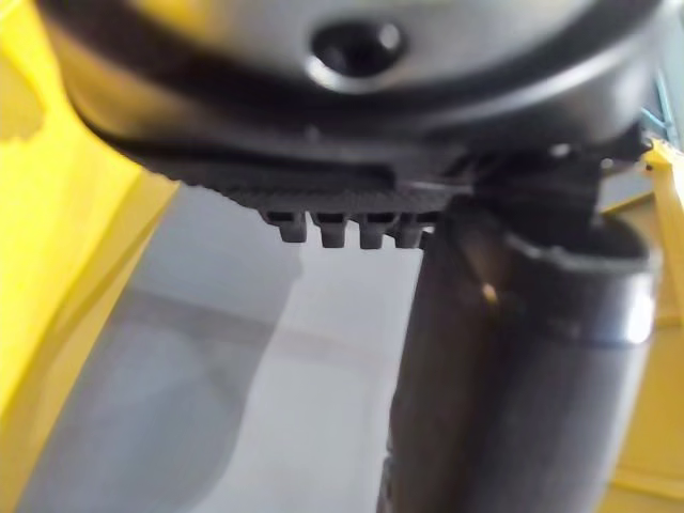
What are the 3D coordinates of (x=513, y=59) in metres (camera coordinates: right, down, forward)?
(0.021, -0.028, 0.042)

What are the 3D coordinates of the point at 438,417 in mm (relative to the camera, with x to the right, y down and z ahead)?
(15, 27, 59)

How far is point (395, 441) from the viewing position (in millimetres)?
74

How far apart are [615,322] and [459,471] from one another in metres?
0.035

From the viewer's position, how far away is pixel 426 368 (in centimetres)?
6.2

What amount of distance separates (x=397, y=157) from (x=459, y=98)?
0.012 meters

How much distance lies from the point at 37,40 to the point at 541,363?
1.012 ft

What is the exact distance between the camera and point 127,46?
4.3 cm

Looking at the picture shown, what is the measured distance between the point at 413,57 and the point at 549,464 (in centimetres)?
6.3

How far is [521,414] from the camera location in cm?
4.8

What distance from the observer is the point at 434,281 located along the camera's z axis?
61 mm

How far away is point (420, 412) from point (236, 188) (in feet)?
0.188

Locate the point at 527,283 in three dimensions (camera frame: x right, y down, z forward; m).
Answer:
(0.025, 0.002, 0.046)

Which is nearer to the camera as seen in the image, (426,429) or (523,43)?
(523,43)

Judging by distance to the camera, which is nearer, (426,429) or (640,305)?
(640,305)

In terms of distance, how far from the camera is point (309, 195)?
6.4cm

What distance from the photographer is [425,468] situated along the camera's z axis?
0.063 m

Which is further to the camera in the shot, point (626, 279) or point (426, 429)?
point (426, 429)

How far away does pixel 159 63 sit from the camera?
0.142 ft

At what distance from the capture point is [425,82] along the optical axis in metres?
0.043
